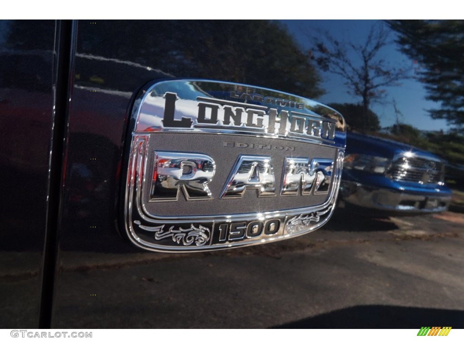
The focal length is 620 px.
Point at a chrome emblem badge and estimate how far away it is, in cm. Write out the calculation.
Location: (227, 165)
Opposite edges: (127, 174), (342, 156)
Apparent size = sqrt((342 - 127)^2 + (174 - 156)^2) = 216 px
Real size: about 20.0 cm
Distance = focal length * real size / apparent size = 620 * 20.0 / 216 = 57.4 cm
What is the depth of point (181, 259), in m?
0.581
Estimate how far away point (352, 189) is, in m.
0.608
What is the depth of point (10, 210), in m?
0.542
